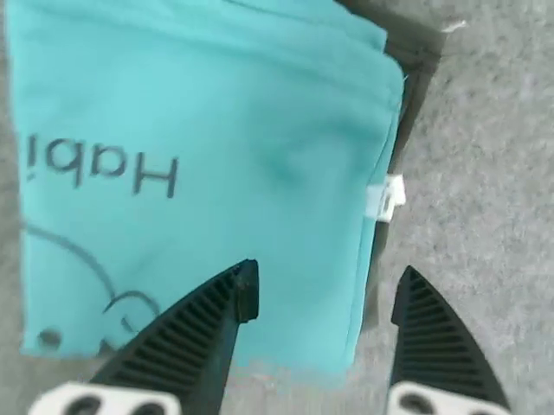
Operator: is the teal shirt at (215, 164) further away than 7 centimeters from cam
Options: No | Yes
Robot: Yes
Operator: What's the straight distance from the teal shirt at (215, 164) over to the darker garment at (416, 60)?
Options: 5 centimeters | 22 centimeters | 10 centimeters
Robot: 10 centimeters
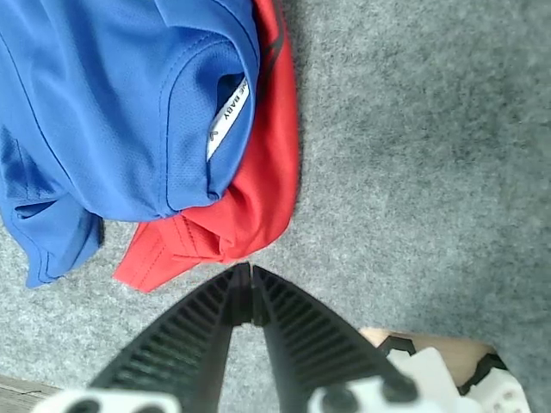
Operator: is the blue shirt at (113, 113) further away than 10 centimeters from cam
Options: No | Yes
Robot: Yes
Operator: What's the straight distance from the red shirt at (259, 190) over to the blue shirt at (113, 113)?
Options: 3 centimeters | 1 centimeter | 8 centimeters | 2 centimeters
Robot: 8 centimeters
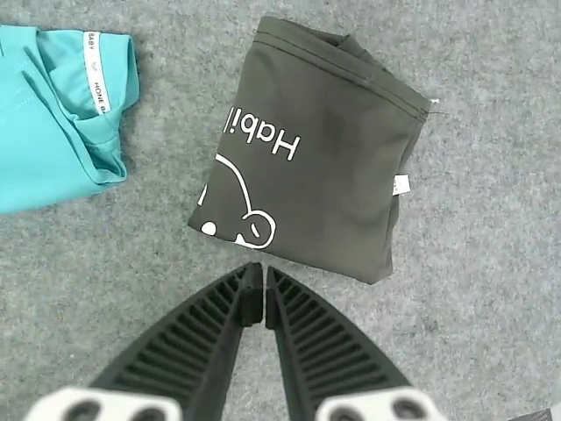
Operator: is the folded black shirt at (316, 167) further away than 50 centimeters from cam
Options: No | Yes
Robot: No
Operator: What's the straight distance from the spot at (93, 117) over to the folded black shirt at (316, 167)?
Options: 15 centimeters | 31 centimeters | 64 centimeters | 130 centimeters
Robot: 15 centimeters
